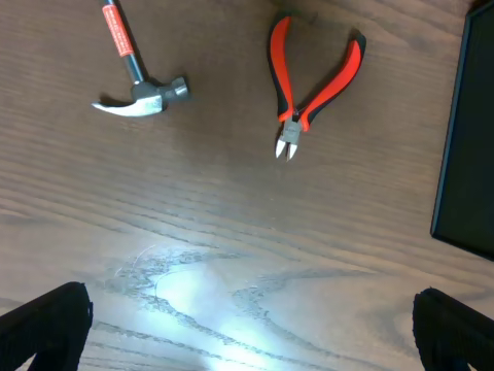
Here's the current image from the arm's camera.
Input: State whether the small hammer at <138, 93> appears left or right of the gripper.
Output: left
Input: What's the move from fingertips to the red-handled pliers at <328, 91>, per gripper axis, in inches?
Output: right: 2.1; up: 1.1; forward: 7.1
Input: How far ahead of your fingertips is the small hammer at <138, 93>, counting only the way the gripper faces, in inches? Digits only.
Output: 6.5
Input: Teleop check: in the wrist view, should I jog up or down to line up with the small hammer at <138, 93>, and how far, in inches?
Output: up: 1.1
